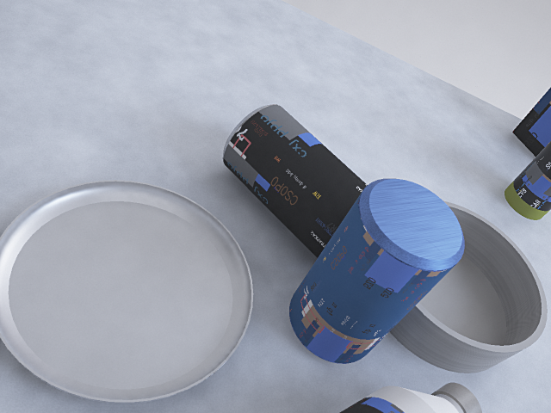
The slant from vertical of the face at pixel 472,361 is 4°.
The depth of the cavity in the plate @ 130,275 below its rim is 0.4 inches.
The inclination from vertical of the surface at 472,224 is 4°.
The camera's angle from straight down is 46°.
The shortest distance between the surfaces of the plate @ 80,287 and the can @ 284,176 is 1.5 inches.
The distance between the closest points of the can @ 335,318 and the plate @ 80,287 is 1.1 inches.
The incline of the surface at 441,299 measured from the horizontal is 0°.
